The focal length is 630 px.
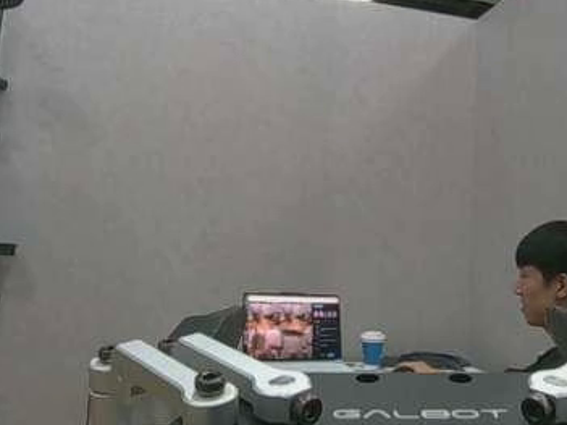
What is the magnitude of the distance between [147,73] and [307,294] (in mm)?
1003

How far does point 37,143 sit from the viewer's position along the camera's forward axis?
2.312m

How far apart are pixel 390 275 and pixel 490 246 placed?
41.3cm

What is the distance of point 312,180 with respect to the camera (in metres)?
2.479

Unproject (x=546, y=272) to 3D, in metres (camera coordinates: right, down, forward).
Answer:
(0.634, 0.145, 1.468)

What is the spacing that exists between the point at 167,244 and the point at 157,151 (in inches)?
13.52

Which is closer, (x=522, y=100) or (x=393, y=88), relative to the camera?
(x=522, y=100)

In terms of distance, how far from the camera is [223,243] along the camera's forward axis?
2.404 m

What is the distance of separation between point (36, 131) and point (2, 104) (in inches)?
5.65

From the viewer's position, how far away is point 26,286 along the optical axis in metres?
2.279

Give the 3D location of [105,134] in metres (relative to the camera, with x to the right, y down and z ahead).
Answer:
(-0.628, -0.283, 2.354)

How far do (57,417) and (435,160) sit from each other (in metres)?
1.673

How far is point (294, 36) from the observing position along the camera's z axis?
250.0cm

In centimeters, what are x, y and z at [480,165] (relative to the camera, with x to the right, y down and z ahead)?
(81.9, -19.5, 254.7)

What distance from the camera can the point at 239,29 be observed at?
8.077ft

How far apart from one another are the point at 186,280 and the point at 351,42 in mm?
1136

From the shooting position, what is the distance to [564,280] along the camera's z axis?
1.449 meters

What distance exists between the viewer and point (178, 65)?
2415 mm

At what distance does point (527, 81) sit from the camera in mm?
2214
